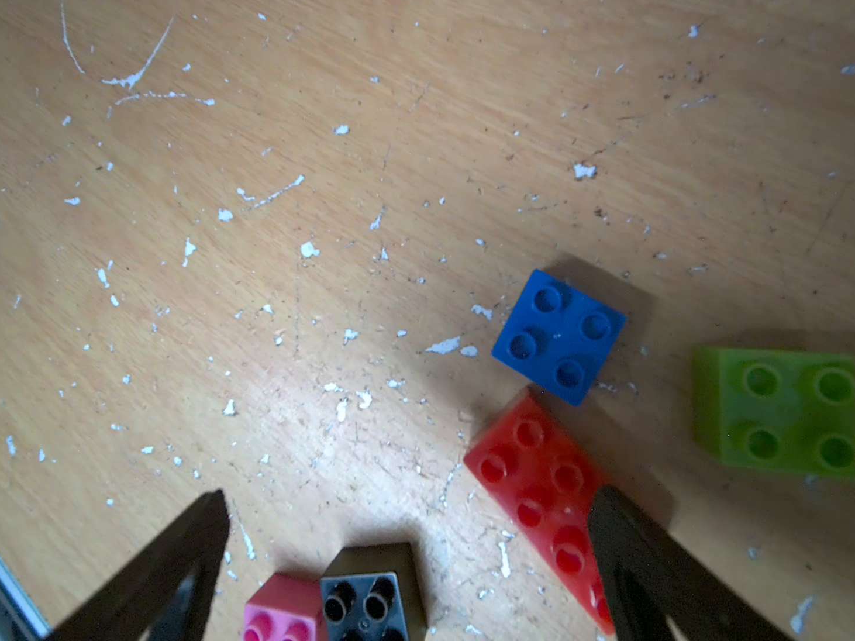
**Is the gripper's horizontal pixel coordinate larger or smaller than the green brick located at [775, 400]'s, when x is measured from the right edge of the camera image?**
larger

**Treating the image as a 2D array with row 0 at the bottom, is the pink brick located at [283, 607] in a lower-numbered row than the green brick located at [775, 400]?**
yes

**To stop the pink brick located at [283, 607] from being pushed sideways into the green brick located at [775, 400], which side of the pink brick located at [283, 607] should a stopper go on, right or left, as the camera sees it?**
right

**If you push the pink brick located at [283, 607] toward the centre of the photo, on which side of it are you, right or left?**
left

